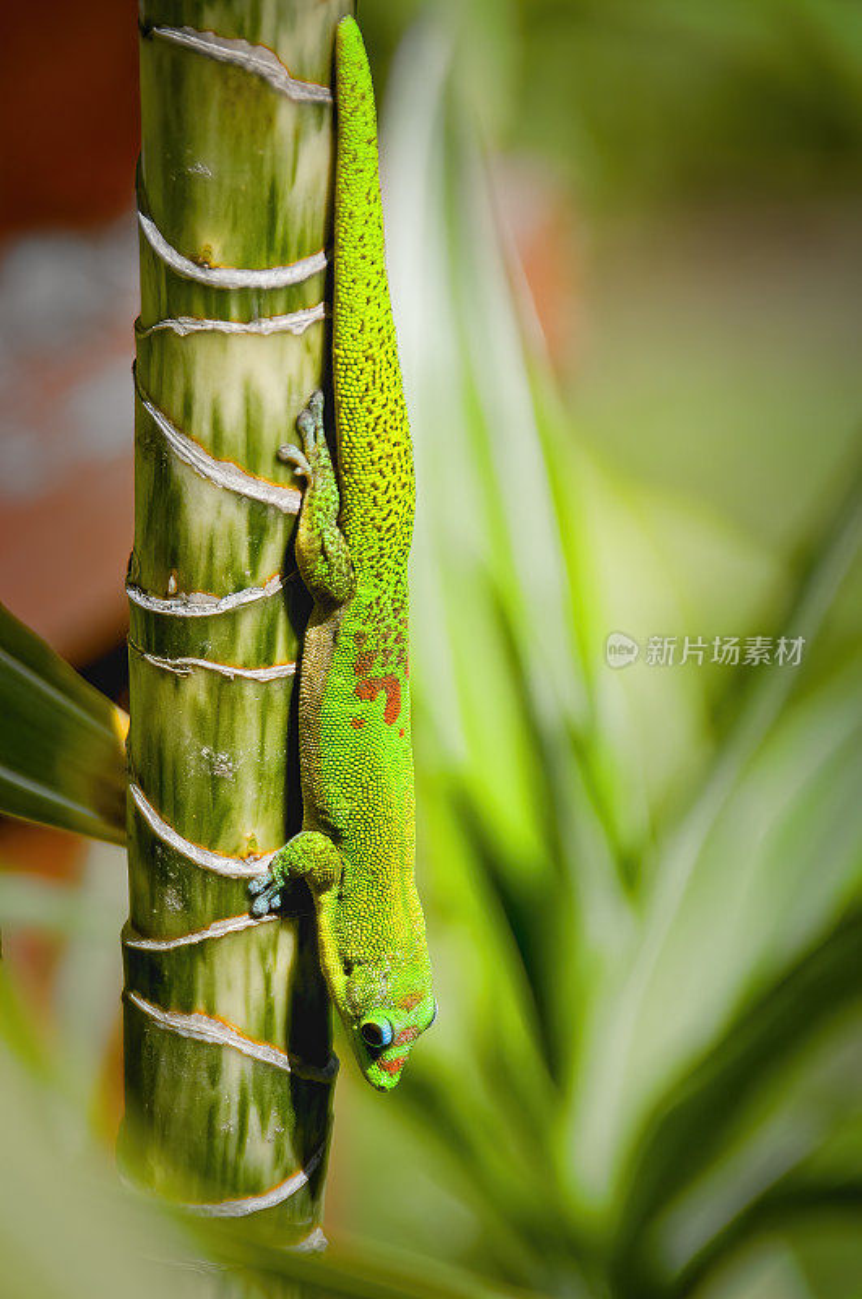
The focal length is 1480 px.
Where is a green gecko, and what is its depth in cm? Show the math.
Location: (356, 635)
Opposite edges: (348, 18), (380, 1090)
Size in pixels = sqrt((380 - 348)^2 + (1090 - 18)^2) = 1072 px
Physical size ≈ 11.5 cm
Distance = focal length * physical size / size in pixels = 1480 * 11.5 / 1072 = 15.9 cm
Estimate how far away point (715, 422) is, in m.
0.191
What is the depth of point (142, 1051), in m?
0.160
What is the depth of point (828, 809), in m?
0.212
